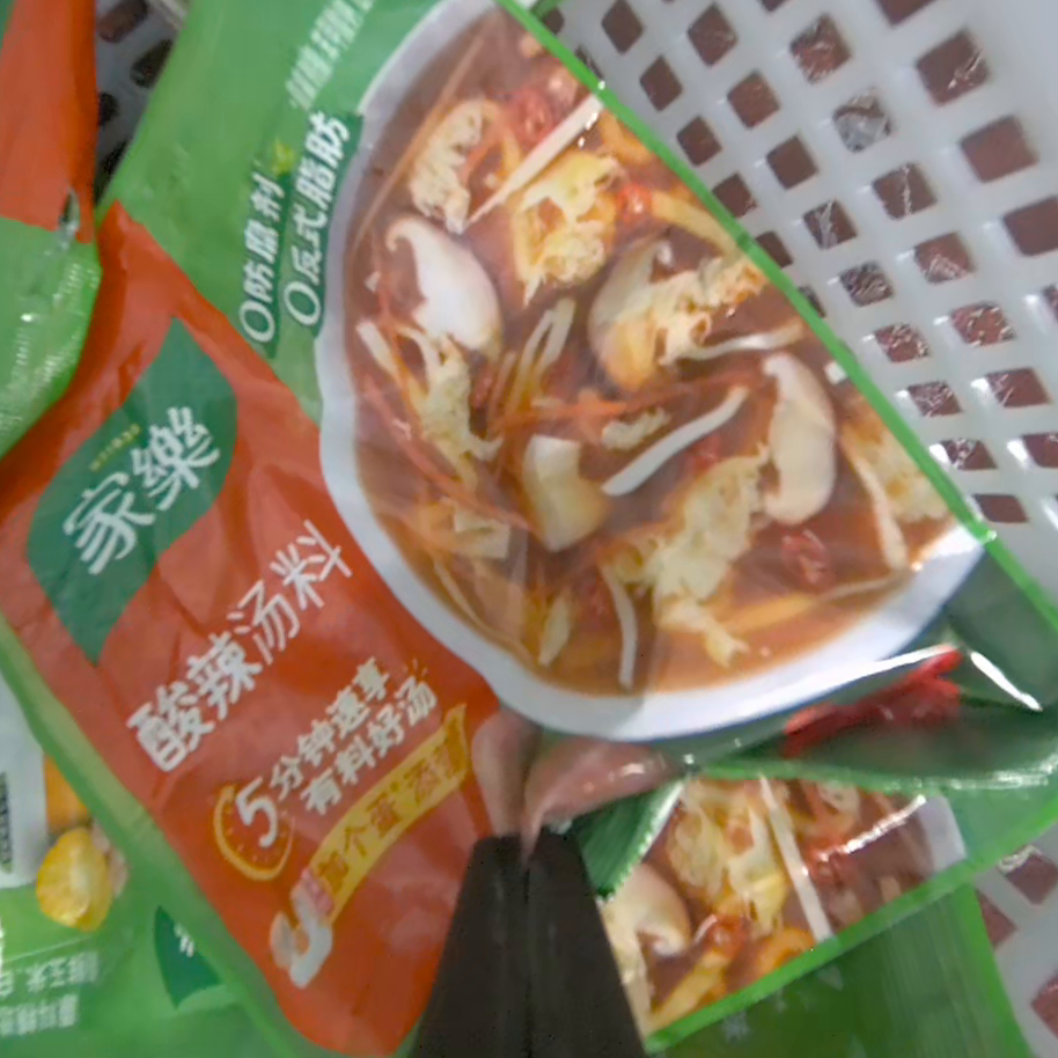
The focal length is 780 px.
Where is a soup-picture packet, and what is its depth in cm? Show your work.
Location: (464, 460)
Endpoints: (81, 791), (745, 235)
Apparent size = √((745 − 81)² + (791 − 235)²) = 866 px
Physical size ≈ 13.2 cm
Depth = focal length × physical size / apparent size = 780 × 13.2 / 866 = 11.9 cm
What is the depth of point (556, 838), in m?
0.09
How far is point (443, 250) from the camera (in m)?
0.12
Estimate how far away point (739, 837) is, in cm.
11.3
